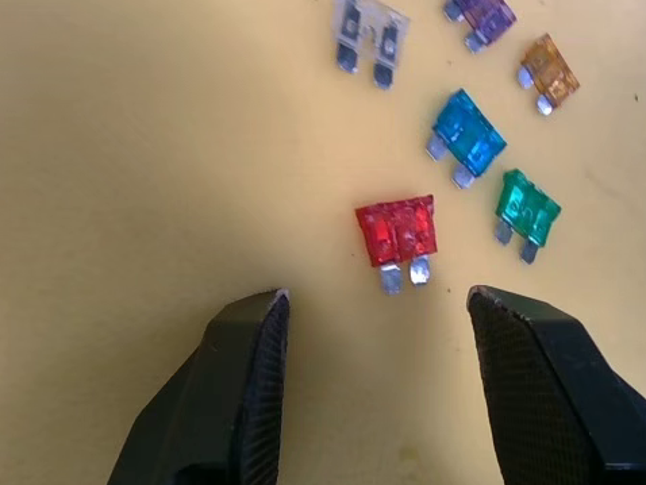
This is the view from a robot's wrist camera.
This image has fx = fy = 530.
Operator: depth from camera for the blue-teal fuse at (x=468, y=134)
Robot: It's roughly 13 cm from the lens.
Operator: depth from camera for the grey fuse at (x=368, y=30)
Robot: It's roughly 12 cm from the lens.
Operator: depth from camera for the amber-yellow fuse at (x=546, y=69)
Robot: It's roughly 15 cm from the lens.
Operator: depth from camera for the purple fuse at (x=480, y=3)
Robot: It's roughly 14 cm from the lens.
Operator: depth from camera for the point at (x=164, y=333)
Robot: It's roughly 9 cm from the lens.
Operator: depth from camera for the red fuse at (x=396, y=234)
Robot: It's roughly 11 cm from the lens.
